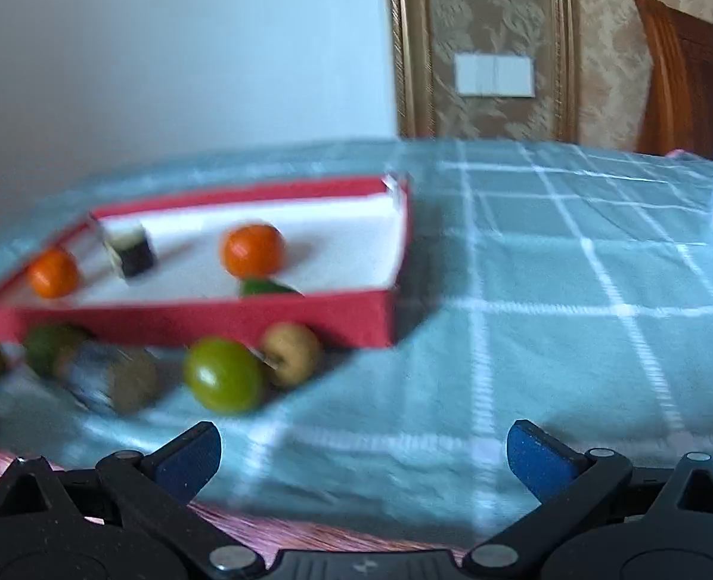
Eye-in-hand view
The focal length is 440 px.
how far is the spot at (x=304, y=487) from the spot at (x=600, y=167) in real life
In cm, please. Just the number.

54.5

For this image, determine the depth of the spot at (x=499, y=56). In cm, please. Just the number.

80.9

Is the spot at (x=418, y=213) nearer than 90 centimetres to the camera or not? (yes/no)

Yes

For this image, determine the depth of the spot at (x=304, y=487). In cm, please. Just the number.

15.3

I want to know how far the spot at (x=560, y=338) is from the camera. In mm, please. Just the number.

215

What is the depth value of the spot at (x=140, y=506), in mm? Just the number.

64

